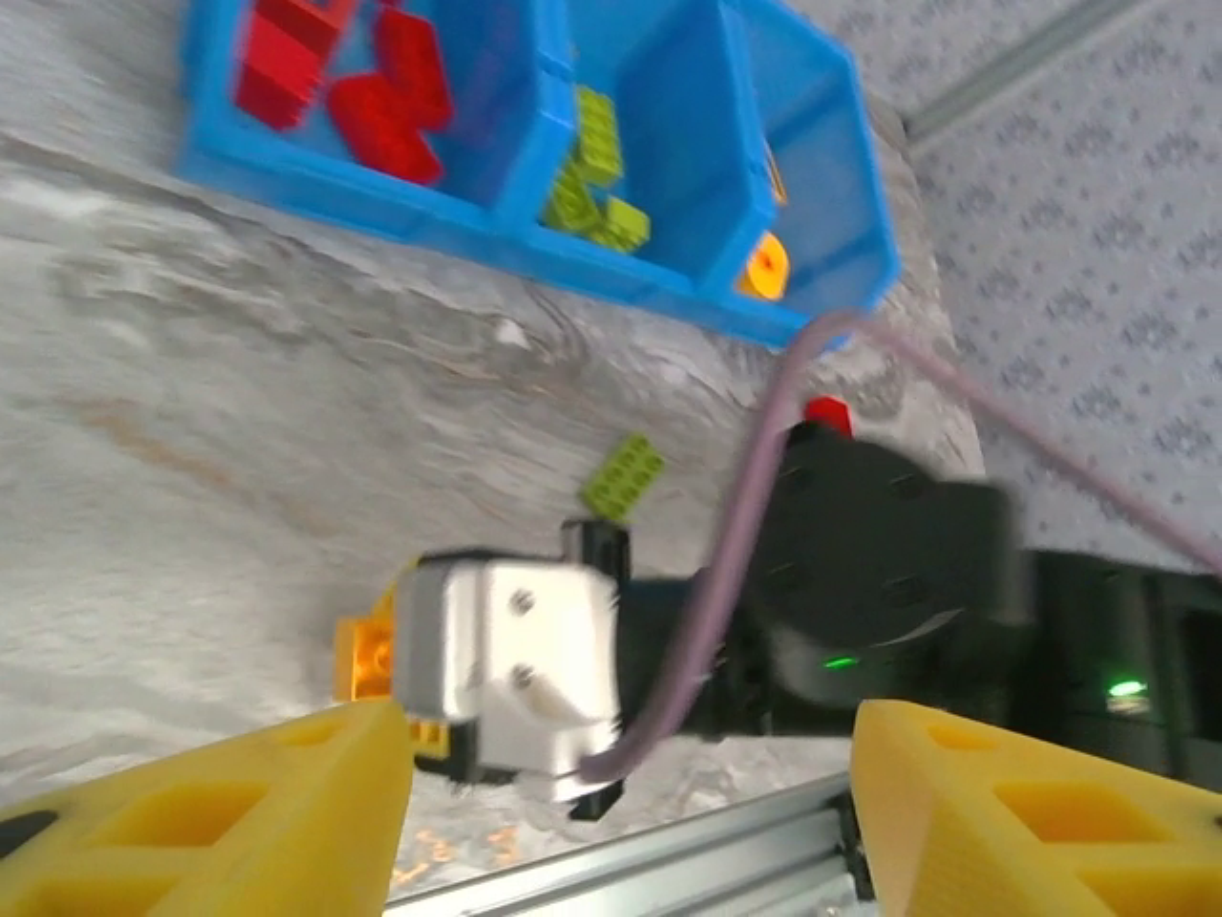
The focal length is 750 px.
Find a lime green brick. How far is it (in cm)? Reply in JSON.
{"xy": [634, 467], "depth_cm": 47.8}
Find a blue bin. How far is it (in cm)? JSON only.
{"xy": [711, 81], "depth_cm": 49.6}
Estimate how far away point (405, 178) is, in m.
0.41
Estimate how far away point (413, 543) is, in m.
0.38
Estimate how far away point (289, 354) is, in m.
0.37
